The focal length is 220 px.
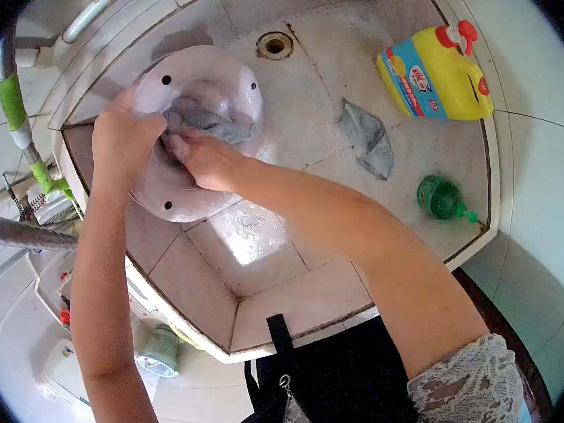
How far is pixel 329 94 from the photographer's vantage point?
36.3 centimetres

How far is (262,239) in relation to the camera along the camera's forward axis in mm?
458

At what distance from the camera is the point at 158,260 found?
33.6 cm

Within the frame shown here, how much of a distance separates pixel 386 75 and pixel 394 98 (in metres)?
0.052

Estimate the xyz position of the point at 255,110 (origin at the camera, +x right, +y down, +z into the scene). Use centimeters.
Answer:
(-4.3, -16.3, 32.0)

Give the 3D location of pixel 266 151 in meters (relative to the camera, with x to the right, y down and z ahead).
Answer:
(-0.030, -0.115, 0.406)

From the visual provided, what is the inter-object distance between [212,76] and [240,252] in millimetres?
357

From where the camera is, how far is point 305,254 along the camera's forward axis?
1.559 feet

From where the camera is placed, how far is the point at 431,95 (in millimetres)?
247

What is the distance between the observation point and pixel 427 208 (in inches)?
15.93

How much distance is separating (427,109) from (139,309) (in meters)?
1.729

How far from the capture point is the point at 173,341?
3.486ft

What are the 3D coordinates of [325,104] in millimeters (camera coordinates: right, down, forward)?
(83, -203, 370)

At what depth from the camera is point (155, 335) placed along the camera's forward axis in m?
1.068

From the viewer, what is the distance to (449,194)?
35.4cm

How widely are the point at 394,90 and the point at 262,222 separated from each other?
15.05 inches

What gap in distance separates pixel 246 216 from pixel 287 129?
0.626 ft
